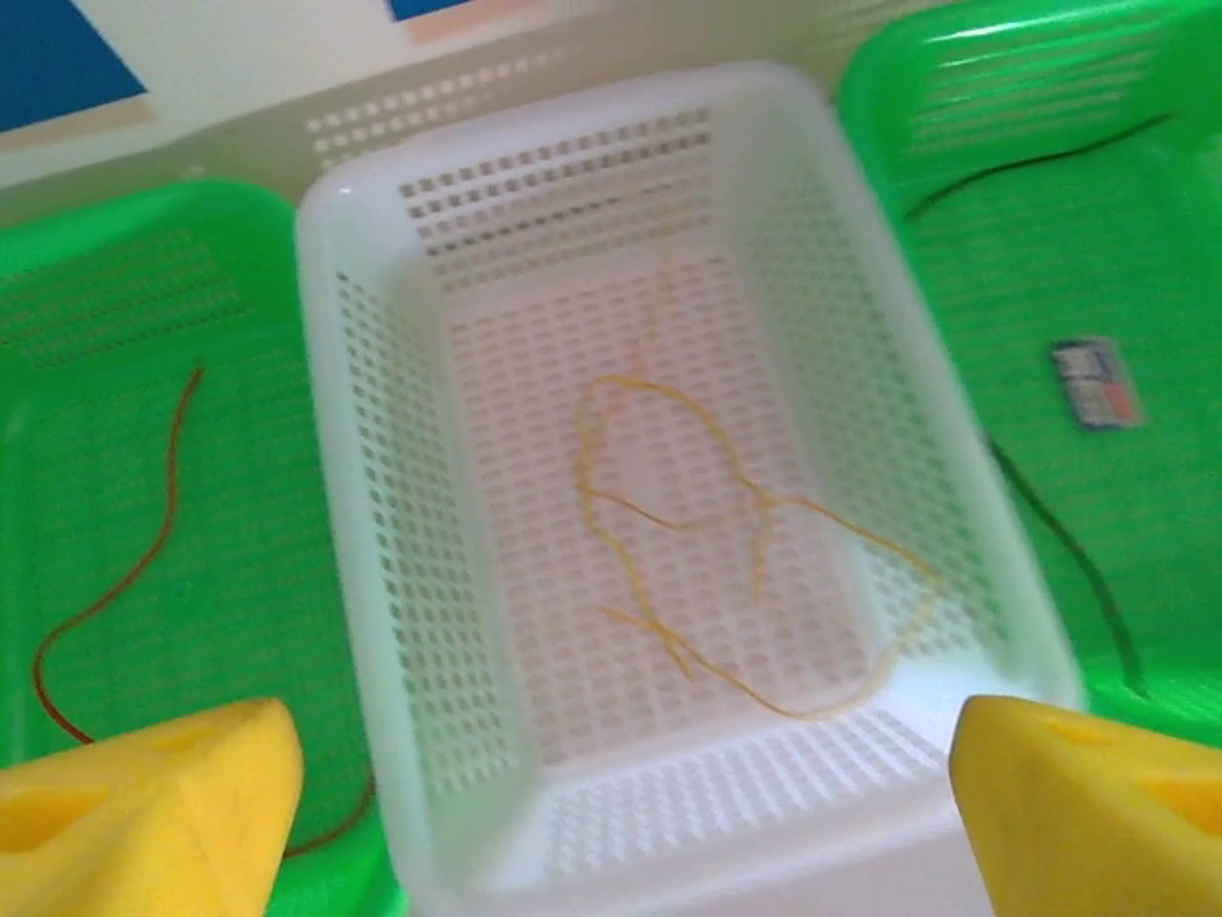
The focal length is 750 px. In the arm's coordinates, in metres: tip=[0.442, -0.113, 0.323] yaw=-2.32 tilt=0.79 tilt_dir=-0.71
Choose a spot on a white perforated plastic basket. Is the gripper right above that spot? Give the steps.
White perforated plastic basket: at (382, 574)
Going straight down, the gripper lands at: (650, 727)
Gap right in the picture ~ -0.109 m
Gap up in the picture ~ 0.063 m
Picture right, in the arm's axes = (cos(yaw), sin(yaw)) = (cos(-2.32), sin(-2.32)) = (-0.681, -0.732)
Picture up, in the arm's axes = (-sin(yaw), cos(yaw)) = (0.732, -0.681)
Move = gap right * picture right + gap up * picture up = -0.109 * (-0.681, -0.732) + 0.063 * (0.732, -0.681) = (0.120, 0.037) m
New position = tip + move = (0.442, -0.113) + (0.120, 0.037) = (0.562, -0.076) m
Distance to move = sqrt(0.120**2 + 0.037**2) = 0.126 m
Lined up (within 0.02 m)? 0.126 >= 0.02, so no
